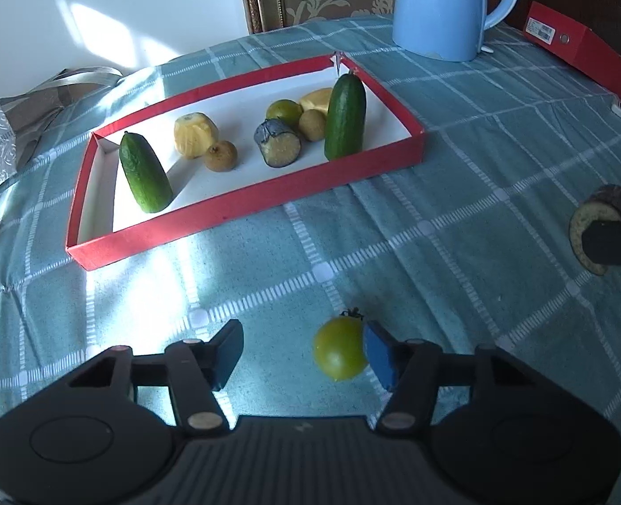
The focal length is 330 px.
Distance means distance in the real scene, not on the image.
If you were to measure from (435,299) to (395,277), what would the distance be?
0.103 ft

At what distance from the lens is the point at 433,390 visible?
7.3 centimetres

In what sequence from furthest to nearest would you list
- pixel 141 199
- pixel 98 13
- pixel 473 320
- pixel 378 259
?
pixel 98 13
pixel 141 199
pixel 378 259
pixel 473 320

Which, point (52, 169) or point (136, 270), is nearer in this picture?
point (136, 270)

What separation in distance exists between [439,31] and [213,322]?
0.490m

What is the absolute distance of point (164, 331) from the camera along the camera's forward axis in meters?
0.206

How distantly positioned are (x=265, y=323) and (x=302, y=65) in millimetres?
305

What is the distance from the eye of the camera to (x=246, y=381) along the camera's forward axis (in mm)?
188

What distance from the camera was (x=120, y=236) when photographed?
21.8cm

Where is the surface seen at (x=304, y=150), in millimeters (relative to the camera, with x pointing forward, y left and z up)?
(295, 5, 94)

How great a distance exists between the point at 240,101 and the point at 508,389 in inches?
14.86

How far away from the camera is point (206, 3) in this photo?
1.775 feet

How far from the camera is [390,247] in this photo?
0.237 meters

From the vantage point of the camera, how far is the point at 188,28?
572 millimetres

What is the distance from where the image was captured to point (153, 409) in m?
0.172

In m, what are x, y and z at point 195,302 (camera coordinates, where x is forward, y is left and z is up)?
(0.219, 0.080, -0.035)

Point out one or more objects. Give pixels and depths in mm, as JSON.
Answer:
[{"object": "green tomato", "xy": [339, 348], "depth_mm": 164}]

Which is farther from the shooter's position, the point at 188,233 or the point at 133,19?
the point at 133,19
